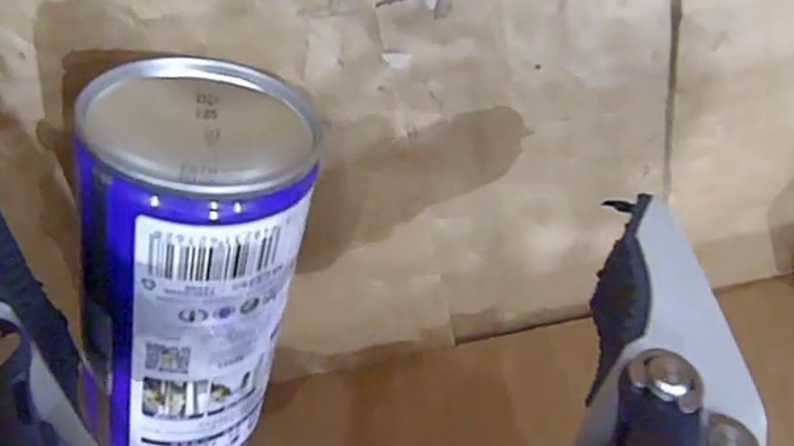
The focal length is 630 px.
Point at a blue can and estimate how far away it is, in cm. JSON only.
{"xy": [196, 158], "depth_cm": 10.8}
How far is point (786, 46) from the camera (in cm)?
13.5
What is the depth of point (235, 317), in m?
0.120
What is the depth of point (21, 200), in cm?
15.5
